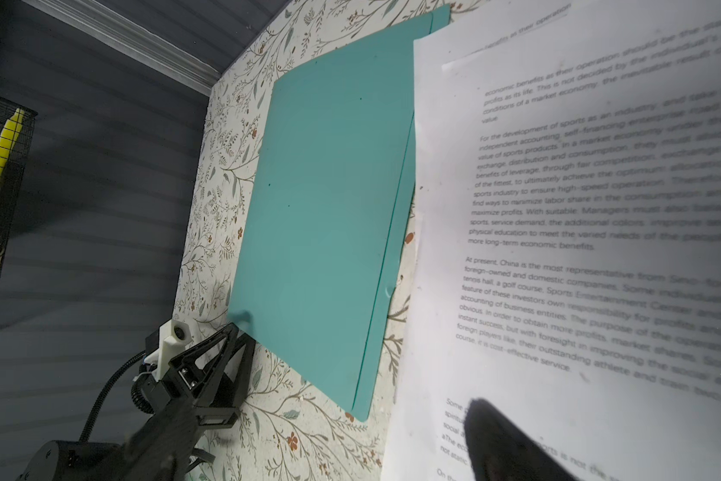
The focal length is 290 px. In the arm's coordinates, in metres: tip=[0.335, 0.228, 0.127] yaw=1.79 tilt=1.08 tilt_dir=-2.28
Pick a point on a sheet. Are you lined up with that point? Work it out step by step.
Sheet: at (586, 298)
Spot straight below the gripper: (473, 386)
Offset right in the picture ≈ 0.059 m
Offset up in the picture ≈ 0.040 m
Picture right, in the arm's axes = (cos(yaw), sin(yaw)) = (cos(1.79), sin(1.79)) = (-0.217, 0.976)
Picture up, in the arm's axes = (-sin(yaw), cos(yaw)) = (-0.976, -0.217)
Move = offset right * picture right + offset up * picture up = 0.059 * (-0.217, 0.976) + 0.040 * (-0.976, -0.217) = (-0.052, 0.049) m
Goal = tip + move = (0.335, 0.228) + (-0.052, 0.049) = (0.283, 0.277) m
Distance to move = sqrt((-0.052)^2 + 0.049^2) = 0.071 m
Lined up (within 0.02 m)? 0.071 >= 0.02, so no
